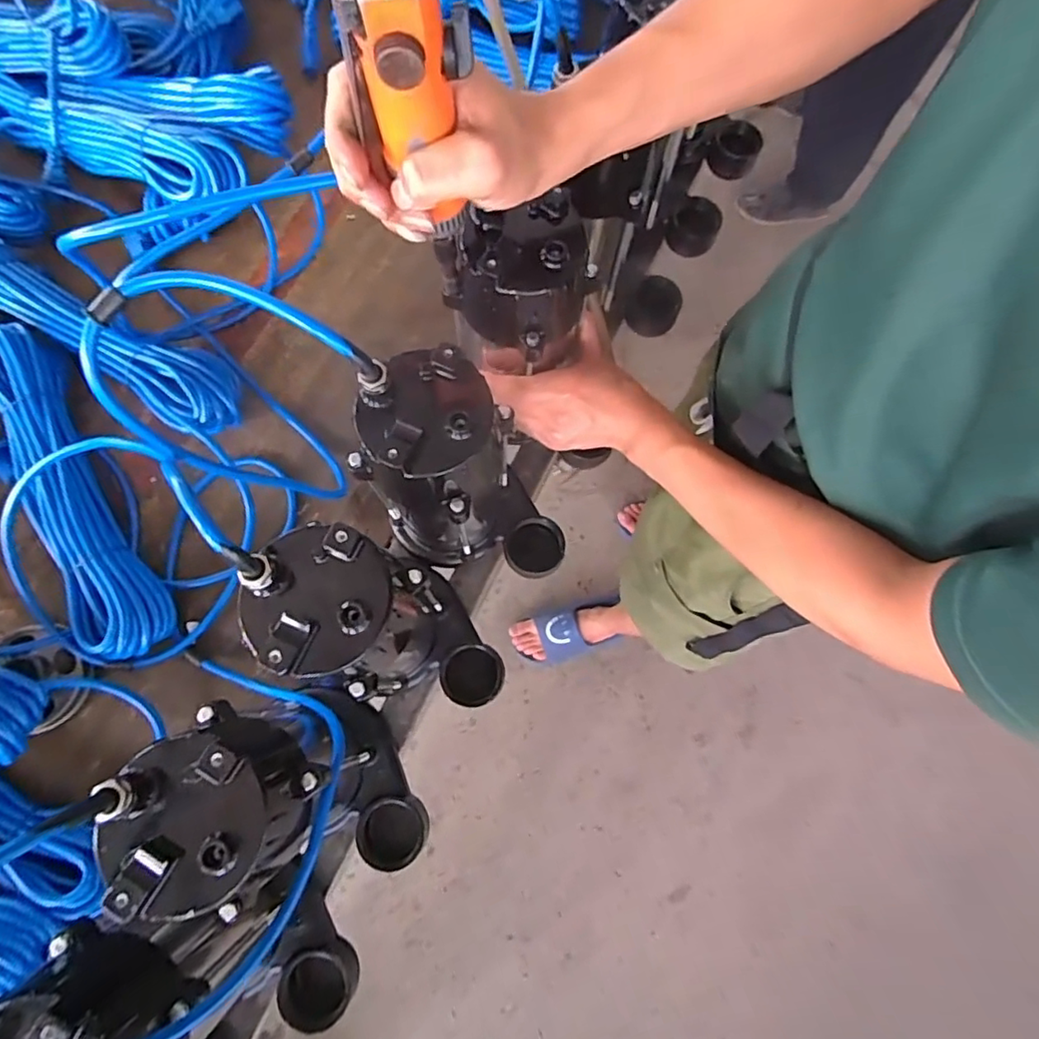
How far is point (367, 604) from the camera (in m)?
0.369
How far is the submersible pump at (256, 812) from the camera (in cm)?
39.2
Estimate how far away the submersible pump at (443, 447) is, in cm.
44.9
